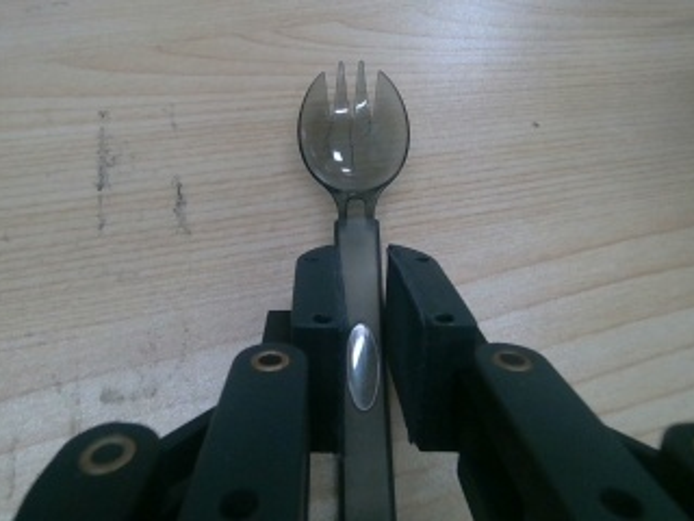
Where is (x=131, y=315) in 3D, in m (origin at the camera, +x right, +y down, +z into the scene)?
(-0.053, 0.014, 0.111)

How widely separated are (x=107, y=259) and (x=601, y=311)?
128 mm

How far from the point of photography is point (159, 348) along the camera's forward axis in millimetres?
108

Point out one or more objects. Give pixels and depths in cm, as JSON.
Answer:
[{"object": "smoky plastic spork", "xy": [354, 131], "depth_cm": 11.7}]

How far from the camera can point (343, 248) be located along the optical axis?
0.336ft

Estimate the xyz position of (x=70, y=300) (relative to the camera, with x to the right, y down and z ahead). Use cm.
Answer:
(-6.9, 1.0, 11.1)

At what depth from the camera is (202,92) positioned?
5.70 inches

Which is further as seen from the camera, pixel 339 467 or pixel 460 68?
pixel 460 68

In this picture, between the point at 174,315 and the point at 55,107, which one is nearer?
the point at 174,315

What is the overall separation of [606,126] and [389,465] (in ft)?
0.423

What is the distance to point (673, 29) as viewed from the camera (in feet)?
0.589

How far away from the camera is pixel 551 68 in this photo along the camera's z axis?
0.164 meters

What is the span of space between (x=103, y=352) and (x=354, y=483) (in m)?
0.066

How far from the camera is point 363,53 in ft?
0.522

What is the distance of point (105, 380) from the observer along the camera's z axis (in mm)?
104

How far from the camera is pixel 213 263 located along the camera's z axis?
0.392ft

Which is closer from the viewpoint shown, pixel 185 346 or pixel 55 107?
pixel 185 346
